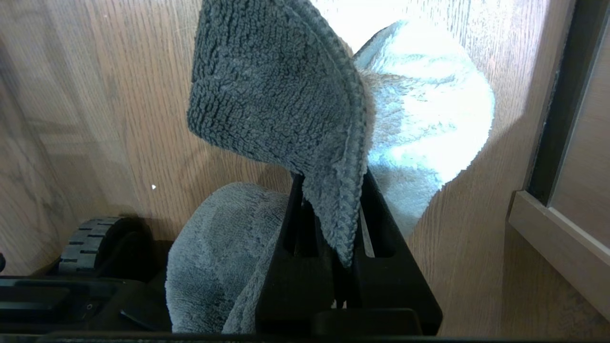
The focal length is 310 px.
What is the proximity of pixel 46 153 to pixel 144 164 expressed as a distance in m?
0.168

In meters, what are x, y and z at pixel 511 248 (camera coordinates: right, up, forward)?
(0.375, -0.137, 0.550)

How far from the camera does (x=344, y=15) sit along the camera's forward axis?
39.9 centimetres

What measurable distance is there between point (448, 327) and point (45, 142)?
32.81 inches

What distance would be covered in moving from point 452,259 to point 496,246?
0.080 m

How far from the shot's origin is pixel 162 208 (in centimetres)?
54.8

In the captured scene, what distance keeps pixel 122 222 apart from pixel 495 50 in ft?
2.036

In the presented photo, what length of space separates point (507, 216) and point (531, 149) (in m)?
0.123

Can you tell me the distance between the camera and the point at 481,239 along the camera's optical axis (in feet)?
1.787

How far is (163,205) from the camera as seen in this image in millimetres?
545

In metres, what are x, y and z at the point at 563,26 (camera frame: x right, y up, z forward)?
(0.343, 0.194, 0.400)

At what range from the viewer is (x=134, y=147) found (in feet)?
1.645

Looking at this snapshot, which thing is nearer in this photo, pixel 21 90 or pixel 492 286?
pixel 21 90

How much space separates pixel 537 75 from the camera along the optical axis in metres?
0.426

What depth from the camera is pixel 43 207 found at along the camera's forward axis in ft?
1.833

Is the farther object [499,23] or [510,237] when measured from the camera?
[510,237]

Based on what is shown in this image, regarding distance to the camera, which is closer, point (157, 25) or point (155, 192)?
point (157, 25)

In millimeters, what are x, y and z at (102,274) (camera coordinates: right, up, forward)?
(-291, -146, 438)

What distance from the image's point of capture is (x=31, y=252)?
1.979 ft

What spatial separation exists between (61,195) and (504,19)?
75.6 cm

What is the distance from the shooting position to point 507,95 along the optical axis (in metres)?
0.437
